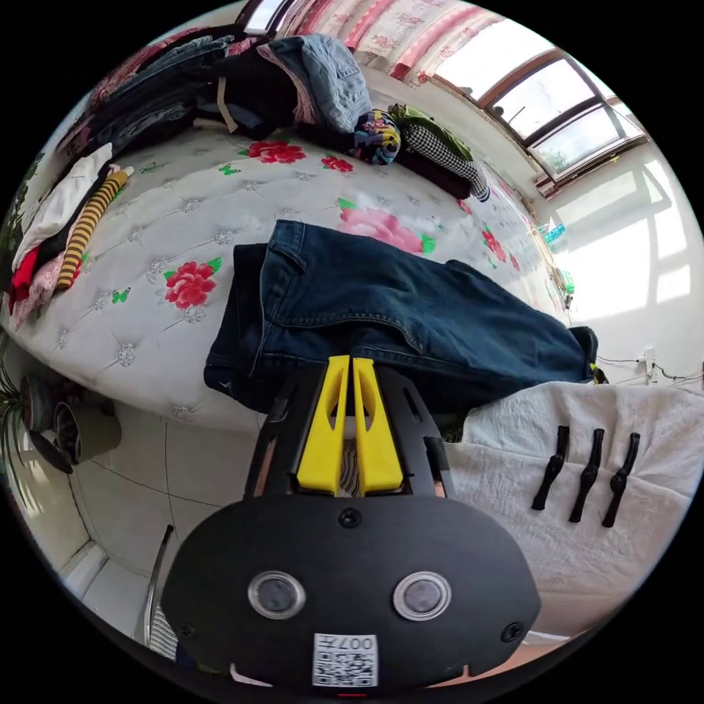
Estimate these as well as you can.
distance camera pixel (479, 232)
about 52.7 cm
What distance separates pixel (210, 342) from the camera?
about 21.0 cm
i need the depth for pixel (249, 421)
about 21.7 cm
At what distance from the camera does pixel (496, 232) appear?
about 59.7 cm
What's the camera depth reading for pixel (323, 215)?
about 30.7 cm
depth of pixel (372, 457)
about 6.8 cm
